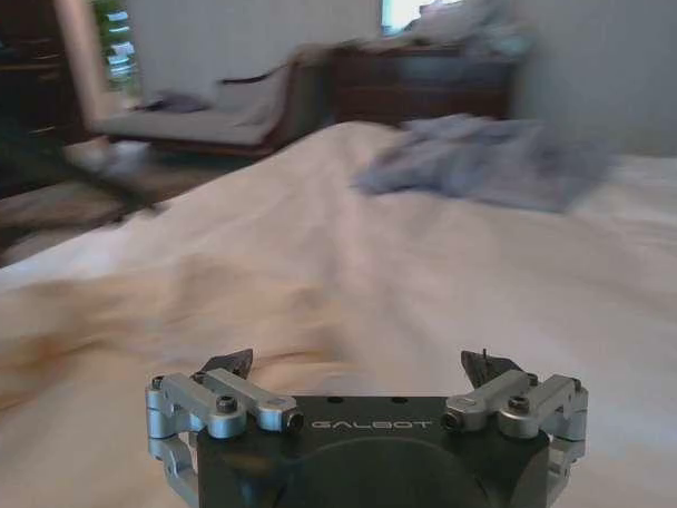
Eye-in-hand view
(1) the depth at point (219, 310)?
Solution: 45.1 cm
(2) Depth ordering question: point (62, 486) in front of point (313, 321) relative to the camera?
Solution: Yes
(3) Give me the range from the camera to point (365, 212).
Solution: 73.1 cm
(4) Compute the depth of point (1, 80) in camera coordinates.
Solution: 270.5 cm
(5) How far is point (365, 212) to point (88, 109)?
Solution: 486.0 cm
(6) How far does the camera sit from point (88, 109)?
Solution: 453.1 cm
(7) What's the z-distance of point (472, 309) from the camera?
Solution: 47.0 cm
